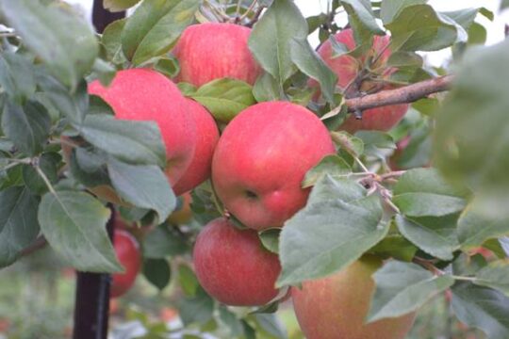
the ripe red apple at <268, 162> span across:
8.1 centimetres
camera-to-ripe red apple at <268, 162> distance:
75.6 centimetres
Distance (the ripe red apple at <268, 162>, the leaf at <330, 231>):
8.9 centimetres
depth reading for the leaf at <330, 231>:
68.4 centimetres
